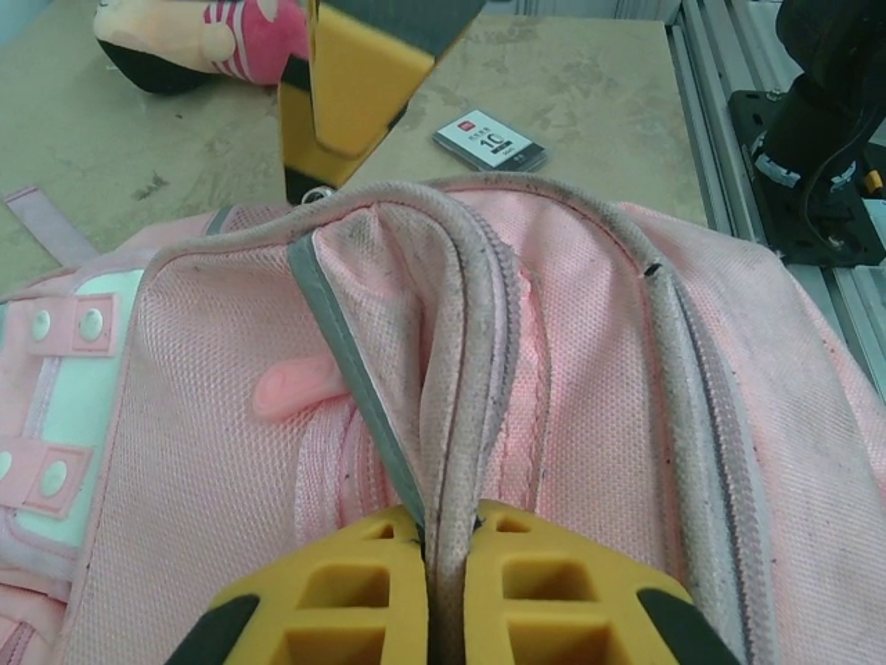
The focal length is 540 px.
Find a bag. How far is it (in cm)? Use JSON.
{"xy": [561, 297], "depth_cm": 11.7}
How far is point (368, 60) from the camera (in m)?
0.156
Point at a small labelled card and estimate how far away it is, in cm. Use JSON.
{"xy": [487, 144], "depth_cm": 43.4}
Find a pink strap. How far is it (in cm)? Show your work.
Position in the image: (29, 204)
Endpoints: (37, 238), (62, 215)
Apparent span = √((62 - 37)² + (238 - 215)²) = 34 px
Real span ≈ 2.5 cm
Depth = focal length · real span / apparent span = 540 · 2.5 / 34 = 39.7 cm
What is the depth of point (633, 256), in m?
0.115
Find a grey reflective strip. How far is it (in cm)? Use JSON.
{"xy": [306, 266], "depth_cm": 11.3}
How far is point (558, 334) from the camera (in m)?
0.115
